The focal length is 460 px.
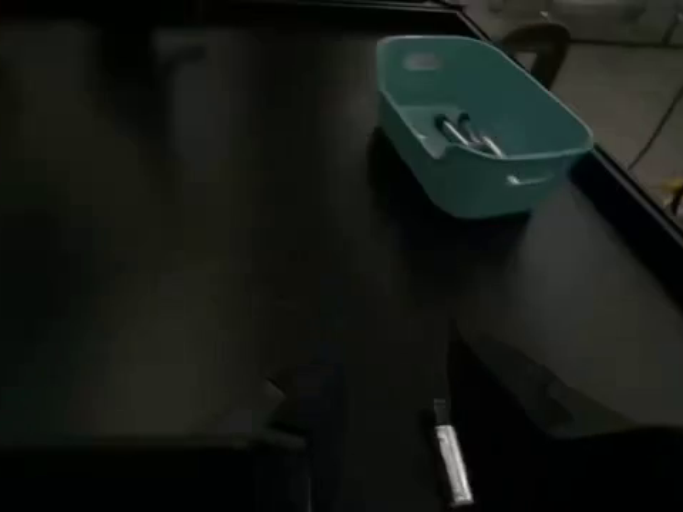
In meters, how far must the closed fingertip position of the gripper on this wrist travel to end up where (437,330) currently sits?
0.147

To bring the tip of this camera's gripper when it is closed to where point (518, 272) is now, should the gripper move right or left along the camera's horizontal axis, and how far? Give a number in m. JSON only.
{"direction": "right", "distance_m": 0.098}

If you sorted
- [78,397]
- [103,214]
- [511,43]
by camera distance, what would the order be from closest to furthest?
[78,397], [103,214], [511,43]

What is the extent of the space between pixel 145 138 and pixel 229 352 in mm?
184

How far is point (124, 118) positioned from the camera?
33.9 cm

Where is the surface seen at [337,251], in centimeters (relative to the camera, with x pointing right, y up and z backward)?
(-0.2, 0.3, -27.9)

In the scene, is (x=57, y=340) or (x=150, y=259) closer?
(x=57, y=340)

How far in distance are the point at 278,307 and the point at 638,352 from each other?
20.3 cm

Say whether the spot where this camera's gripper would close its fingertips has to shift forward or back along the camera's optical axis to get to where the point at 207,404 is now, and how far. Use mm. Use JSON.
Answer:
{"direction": "forward", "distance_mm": 96}

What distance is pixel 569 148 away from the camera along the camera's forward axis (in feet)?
0.985

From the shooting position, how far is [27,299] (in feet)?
0.747

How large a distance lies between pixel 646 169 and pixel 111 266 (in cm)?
229.9

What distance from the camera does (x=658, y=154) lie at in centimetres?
208.9

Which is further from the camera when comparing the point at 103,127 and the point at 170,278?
the point at 103,127

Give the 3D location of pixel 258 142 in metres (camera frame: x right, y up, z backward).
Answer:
(-0.061, 0.083, -0.342)

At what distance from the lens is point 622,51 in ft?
9.760

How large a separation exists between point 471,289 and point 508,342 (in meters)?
0.038

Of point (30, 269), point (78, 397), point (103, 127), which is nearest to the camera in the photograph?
point (78, 397)

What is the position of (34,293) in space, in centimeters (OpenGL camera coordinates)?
(-15.2, -1.9, -23.0)

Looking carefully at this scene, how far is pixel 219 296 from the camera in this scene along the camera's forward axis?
245 millimetres

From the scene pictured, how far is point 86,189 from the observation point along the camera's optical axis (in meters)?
0.284

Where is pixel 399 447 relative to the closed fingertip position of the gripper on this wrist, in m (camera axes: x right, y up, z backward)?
(0.013, -0.065, -0.094)

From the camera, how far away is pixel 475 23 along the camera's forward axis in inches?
20.85

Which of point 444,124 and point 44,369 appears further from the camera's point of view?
point 444,124

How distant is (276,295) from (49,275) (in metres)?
0.117

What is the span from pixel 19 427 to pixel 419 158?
253 millimetres

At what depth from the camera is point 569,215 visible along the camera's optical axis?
335 mm
